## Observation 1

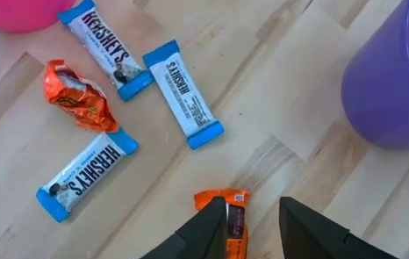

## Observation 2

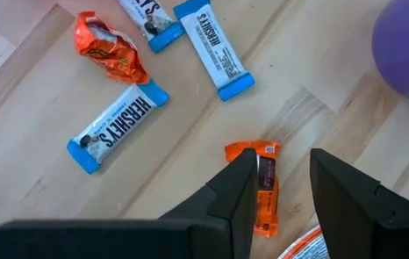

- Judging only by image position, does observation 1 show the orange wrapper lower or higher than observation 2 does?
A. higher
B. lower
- B
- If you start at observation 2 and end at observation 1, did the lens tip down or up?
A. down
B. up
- B
